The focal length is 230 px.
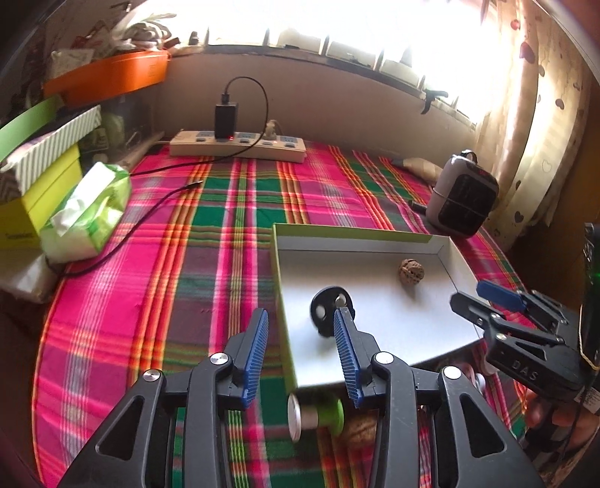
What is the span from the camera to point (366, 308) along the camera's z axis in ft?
0.681

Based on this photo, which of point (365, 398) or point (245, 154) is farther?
point (245, 154)

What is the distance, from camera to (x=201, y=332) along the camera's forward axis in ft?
0.536

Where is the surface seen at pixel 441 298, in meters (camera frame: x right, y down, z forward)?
(0.171, 0.052, 0.236)

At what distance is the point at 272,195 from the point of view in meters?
0.306

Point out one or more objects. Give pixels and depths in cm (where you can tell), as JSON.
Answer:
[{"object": "small grey heater", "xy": [463, 203], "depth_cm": 29.5}, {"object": "walnut", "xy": [411, 272], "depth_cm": 22.4}, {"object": "charger", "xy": [225, 121], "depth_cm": 34.1}, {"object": "tissue pack", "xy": [86, 214]}]

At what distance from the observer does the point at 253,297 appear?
19.5 centimetres

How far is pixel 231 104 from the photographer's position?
1.078 feet

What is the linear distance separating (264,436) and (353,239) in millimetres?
203

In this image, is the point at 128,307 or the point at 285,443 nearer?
the point at 285,443

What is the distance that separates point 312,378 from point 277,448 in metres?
0.060

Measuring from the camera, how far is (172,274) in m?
0.192

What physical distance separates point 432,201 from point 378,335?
0.257 metres

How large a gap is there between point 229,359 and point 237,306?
0.372 feet

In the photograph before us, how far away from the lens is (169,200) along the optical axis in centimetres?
25.9

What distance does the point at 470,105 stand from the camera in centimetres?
45.3

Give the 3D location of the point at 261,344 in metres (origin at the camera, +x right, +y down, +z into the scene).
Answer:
(-0.017, 0.040, 0.097)

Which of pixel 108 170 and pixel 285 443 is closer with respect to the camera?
pixel 285 443
